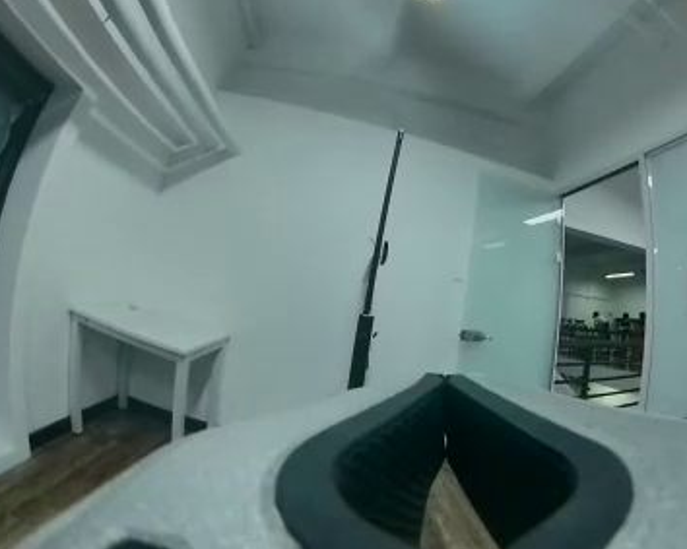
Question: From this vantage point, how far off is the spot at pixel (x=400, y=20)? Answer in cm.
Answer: 189.8

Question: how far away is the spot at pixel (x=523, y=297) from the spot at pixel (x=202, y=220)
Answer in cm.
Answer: 256.6

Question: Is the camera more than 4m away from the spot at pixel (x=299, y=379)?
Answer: No

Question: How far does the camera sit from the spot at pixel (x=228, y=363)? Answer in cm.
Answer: 214.3

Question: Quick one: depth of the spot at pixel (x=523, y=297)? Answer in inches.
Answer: 81.8

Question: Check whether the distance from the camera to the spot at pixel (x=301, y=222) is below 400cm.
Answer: Yes

